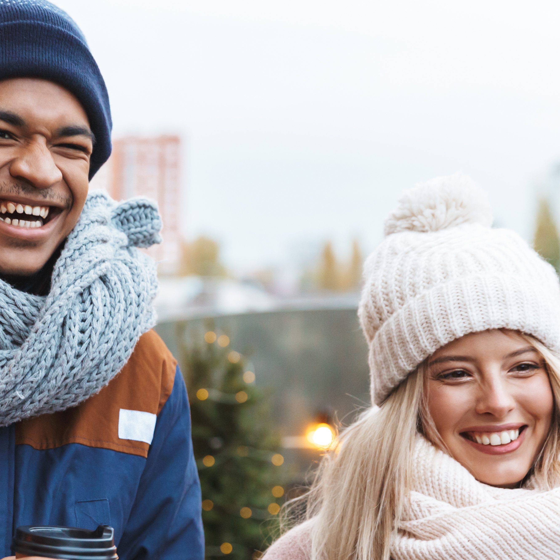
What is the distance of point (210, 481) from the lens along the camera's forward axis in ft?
10.7

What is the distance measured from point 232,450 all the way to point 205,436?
0.12 m

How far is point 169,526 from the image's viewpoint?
4.40ft

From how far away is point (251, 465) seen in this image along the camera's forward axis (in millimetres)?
3284

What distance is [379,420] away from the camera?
1496 mm

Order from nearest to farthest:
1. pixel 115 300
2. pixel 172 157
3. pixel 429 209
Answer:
pixel 115 300
pixel 429 209
pixel 172 157

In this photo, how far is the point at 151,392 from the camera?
1363 mm

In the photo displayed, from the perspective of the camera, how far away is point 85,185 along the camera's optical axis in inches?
52.4

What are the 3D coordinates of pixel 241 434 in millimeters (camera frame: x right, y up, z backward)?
(-156, -626, -3278)

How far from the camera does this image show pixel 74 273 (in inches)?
49.3

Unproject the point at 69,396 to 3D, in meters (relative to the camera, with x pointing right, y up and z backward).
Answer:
(-0.32, -0.18, -1.23)

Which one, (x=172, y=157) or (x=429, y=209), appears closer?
(x=429, y=209)

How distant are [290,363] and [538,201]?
2.28 metres

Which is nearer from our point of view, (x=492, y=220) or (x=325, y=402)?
(x=492, y=220)

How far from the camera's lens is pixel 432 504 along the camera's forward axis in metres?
1.37

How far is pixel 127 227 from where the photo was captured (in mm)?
1474

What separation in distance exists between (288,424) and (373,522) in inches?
192

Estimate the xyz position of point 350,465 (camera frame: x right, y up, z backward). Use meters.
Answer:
(0.13, -0.35, -1.51)

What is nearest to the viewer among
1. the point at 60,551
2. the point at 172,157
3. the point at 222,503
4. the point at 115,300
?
the point at 60,551

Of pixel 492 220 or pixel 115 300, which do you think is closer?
pixel 115 300

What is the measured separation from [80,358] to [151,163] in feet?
15.3

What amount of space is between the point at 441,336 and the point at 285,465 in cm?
366

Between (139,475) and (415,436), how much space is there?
0.49m
